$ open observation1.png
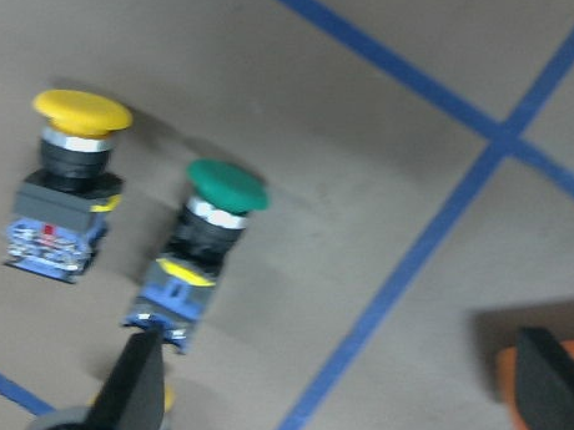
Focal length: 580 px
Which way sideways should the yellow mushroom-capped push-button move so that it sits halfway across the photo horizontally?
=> right
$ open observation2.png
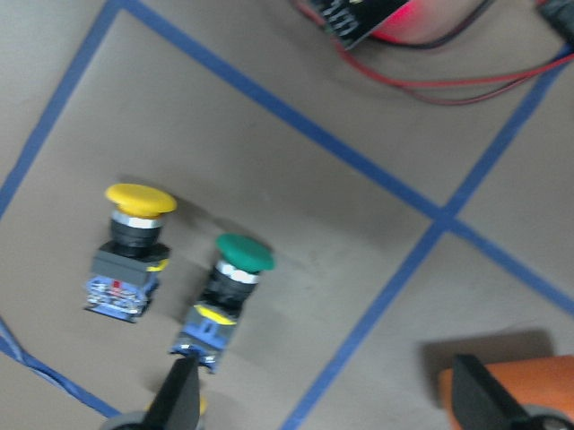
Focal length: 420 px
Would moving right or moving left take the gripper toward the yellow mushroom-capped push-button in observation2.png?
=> left
